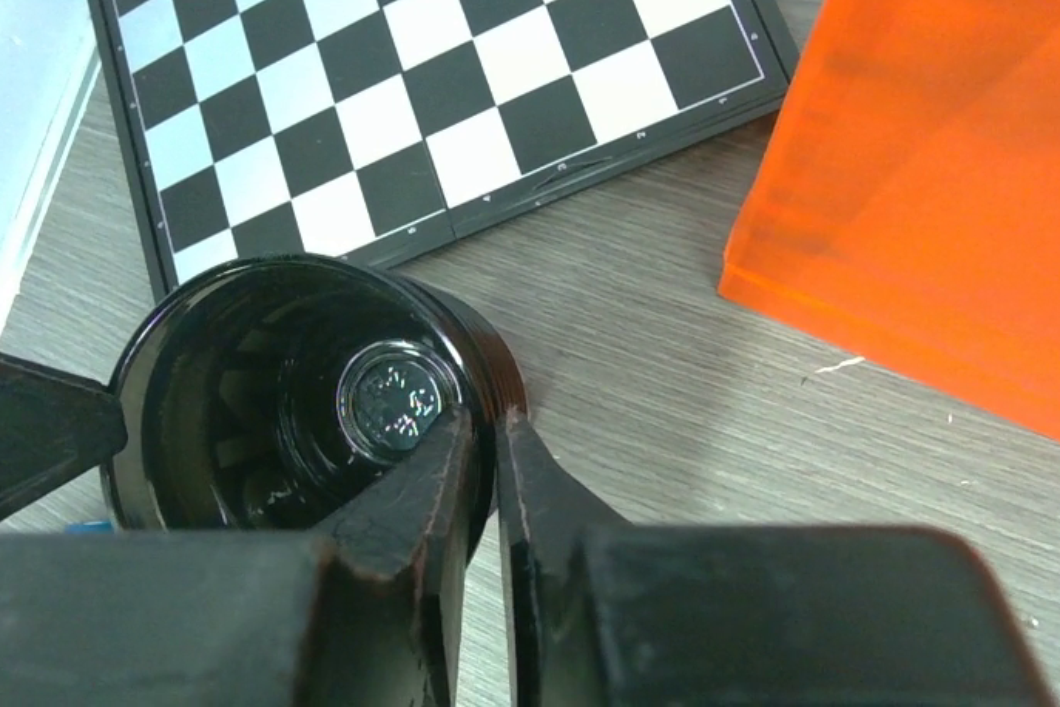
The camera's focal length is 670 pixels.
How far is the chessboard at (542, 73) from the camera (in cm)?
32.5
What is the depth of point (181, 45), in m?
0.35
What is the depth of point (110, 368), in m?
0.36
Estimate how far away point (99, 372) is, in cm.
36.5
